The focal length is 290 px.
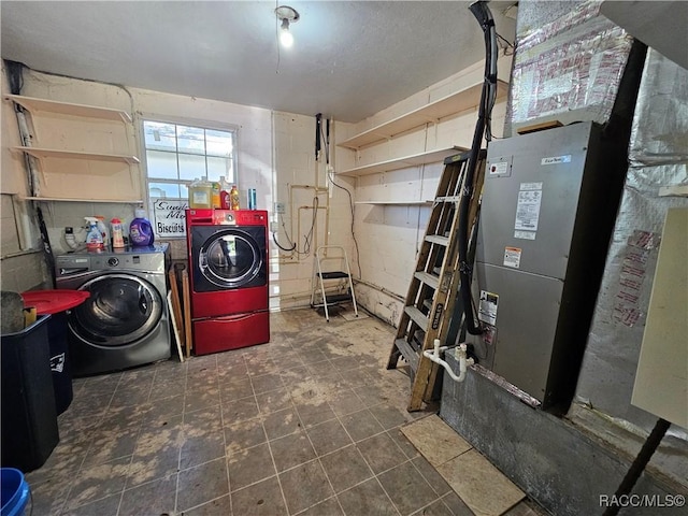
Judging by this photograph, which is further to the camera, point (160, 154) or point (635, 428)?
point (160, 154)

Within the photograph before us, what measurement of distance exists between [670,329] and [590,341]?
1.53 ft

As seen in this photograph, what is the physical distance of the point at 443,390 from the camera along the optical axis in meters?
1.88

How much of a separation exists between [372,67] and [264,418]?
2748mm

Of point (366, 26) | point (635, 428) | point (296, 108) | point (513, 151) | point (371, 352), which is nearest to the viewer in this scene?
point (635, 428)

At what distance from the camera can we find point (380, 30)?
1854 millimetres

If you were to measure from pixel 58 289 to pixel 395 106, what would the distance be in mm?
3414

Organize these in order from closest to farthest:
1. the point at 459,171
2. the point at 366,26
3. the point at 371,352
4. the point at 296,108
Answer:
the point at 366,26, the point at 459,171, the point at 371,352, the point at 296,108

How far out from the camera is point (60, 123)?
264 cm

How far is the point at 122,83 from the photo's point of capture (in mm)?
2758

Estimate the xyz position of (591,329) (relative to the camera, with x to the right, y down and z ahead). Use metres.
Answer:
(1.07, 0.31, 1.25)

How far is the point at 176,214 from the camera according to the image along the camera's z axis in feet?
10.3

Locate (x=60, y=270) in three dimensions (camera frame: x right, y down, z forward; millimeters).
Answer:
(-2101, 92, 2133)

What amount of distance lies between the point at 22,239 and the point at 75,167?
0.79 meters

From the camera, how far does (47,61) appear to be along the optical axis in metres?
2.34

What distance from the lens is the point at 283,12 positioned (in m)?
1.69

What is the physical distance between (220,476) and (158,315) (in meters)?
1.49

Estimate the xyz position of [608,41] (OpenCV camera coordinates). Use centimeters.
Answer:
(111, -90, 120)

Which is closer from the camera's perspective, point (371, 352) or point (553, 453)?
point (553, 453)

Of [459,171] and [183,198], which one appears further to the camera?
[183,198]

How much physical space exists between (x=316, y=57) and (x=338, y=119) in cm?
159

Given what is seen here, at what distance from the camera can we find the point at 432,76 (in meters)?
2.49

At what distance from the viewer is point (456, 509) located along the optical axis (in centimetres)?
133
